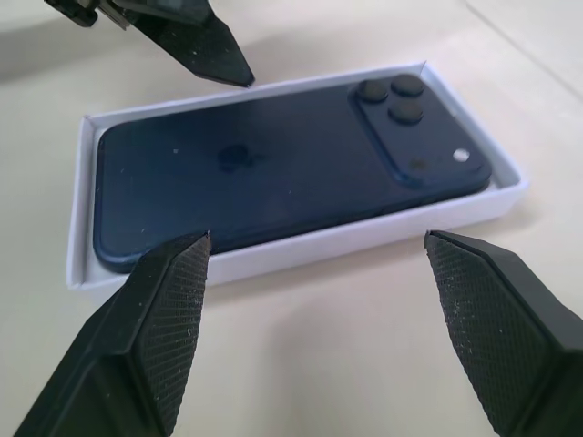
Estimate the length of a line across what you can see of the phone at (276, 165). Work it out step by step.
True span ≈ 16.8 cm
Opposite edges: (95, 203), (462, 128)
Span in pixels = √((462 − 95)² + (203 − 128)²) = 375 px
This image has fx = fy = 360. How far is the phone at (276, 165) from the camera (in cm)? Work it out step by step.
Distance = focal length × true span ÷ span in pixels = 360 × 16.8 ÷ 375 = 16.1 cm
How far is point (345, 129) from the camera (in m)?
0.171
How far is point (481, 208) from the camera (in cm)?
15.5
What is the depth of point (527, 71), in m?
0.230
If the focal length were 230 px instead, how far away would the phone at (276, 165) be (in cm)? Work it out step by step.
Distance = focal length × true span ÷ span in pixels = 230 × 16.8 ÷ 375 = 10.3 cm
